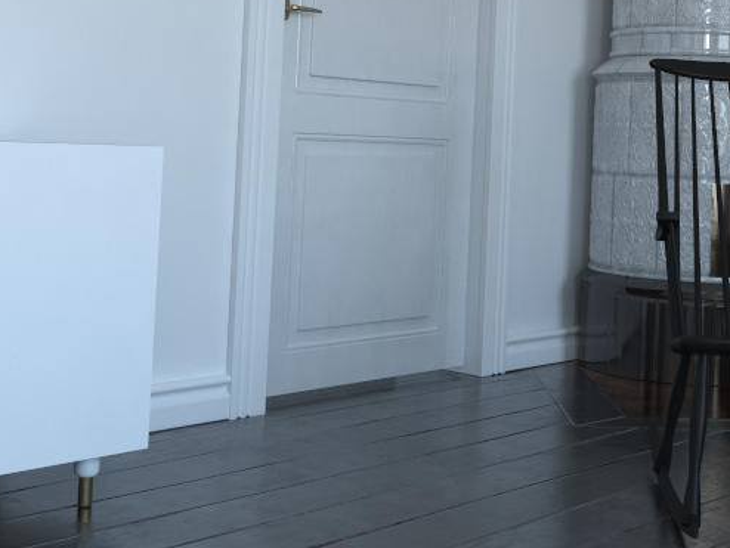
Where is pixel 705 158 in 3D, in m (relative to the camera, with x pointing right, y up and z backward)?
(1.12, 0.37, -4.22)

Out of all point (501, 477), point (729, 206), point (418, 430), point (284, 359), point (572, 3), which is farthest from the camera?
point (572, 3)

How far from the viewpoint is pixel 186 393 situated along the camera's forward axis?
11.6 feet

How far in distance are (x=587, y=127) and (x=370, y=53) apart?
1101mm

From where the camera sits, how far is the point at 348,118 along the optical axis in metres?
3.90

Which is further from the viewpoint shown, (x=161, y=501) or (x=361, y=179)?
(x=361, y=179)

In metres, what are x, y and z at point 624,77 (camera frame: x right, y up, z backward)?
(0.88, 0.66, -4.35)

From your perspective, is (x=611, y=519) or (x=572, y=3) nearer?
(x=611, y=519)

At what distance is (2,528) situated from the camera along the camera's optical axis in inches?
103

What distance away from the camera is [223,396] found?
3.59 m

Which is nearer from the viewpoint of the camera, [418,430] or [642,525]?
[642,525]

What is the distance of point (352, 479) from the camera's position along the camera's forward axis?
3027mm

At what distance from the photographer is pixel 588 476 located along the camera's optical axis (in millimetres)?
3099

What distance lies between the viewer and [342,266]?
395cm

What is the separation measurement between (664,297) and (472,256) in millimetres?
648

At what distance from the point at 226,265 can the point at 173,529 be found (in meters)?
1.07

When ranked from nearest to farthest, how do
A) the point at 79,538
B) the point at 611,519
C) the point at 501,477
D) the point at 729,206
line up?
1. the point at 79,538
2. the point at 611,519
3. the point at 501,477
4. the point at 729,206

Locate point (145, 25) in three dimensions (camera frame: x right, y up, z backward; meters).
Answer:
(-0.56, 0.63, -3.30)

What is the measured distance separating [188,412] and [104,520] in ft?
2.75

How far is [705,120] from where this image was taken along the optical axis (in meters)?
4.21

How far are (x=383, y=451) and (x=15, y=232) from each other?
1178 millimetres

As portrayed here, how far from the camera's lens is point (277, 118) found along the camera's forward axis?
142 inches

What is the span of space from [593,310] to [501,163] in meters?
0.63
